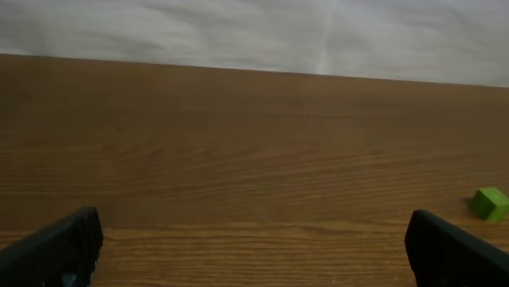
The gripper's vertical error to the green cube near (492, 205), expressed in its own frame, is 17.6 centimeters down.
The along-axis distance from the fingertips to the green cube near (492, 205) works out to 20.6 centimeters.
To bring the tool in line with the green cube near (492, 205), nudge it right.
